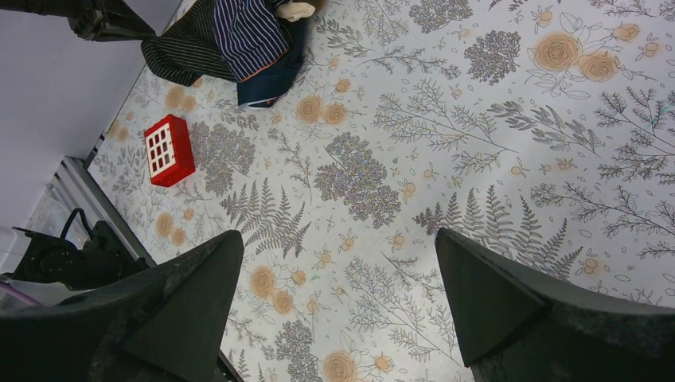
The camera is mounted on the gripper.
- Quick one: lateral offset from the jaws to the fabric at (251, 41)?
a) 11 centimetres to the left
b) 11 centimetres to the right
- a)
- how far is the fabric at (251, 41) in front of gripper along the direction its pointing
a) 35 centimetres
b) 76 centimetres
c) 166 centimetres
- a)
